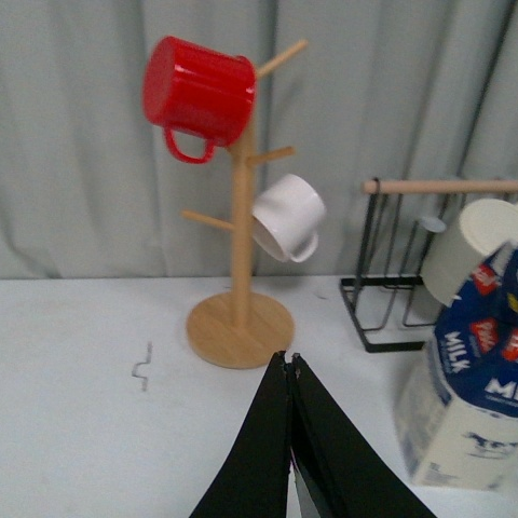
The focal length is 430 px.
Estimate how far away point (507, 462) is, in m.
0.32
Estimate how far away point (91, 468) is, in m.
0.36
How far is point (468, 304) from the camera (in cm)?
32.5
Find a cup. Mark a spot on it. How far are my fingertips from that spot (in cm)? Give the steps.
Where the fingertips would meet: at (277, 356), depth: about 10.2 cm
Cup: at (200, 91), depth: about 31.7 cm
Forward = object depth - fingertip depth = 31.7 - 10.2 = 21.5 cm
Right of the fingertips: about -3.8 cm
Down from the fingertips: about -15.0 cm
Total distance = sqrt(forward^2 + right^2 + down^2) = sqrt(21.5^2 + (-3.8)^2 + (-15.0)^2) = 26.5 cm
